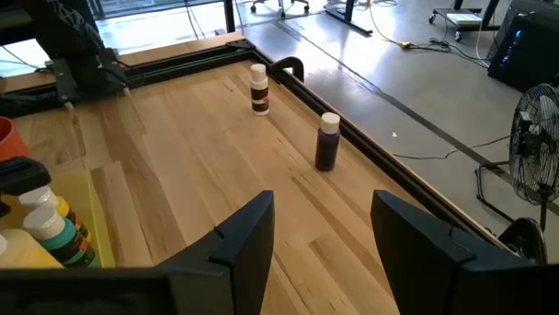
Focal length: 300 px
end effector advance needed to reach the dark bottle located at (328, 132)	33 centimeters.
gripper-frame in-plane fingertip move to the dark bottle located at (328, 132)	Right by 3 centimeters and down by 8 centimeters.
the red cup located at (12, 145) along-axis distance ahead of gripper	23 centimeters.
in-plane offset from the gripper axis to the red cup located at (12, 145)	Left by 36 centimeters and down by 6 centimeters.
